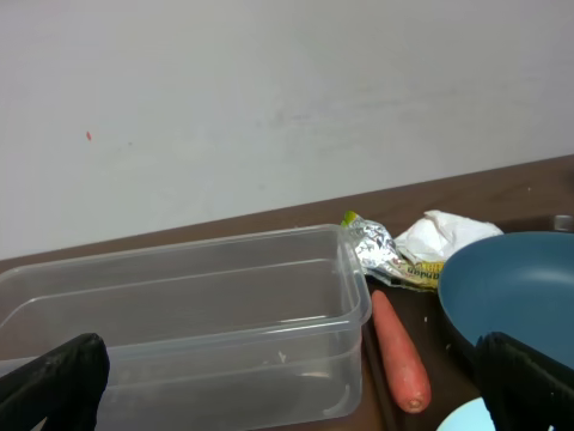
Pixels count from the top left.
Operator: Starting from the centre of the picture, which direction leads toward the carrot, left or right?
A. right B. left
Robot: A
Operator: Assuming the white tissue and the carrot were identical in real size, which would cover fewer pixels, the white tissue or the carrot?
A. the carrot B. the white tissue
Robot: B
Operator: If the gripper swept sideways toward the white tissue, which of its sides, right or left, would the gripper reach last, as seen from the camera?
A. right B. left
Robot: A
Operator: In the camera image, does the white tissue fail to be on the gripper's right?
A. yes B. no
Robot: B
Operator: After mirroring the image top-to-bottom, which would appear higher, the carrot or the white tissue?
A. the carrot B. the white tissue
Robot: A
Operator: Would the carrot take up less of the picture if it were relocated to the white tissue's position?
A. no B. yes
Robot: B
